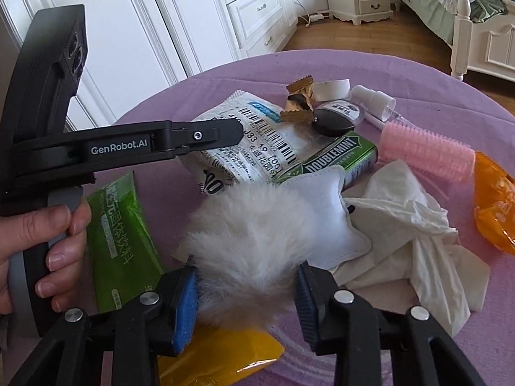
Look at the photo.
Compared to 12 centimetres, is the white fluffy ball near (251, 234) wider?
No
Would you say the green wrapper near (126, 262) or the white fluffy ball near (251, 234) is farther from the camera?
The green wrapper lies farther out.
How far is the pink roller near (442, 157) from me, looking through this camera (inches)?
Looks like 5.3 inches.
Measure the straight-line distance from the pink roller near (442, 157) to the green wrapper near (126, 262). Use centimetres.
~22.8 centimetres
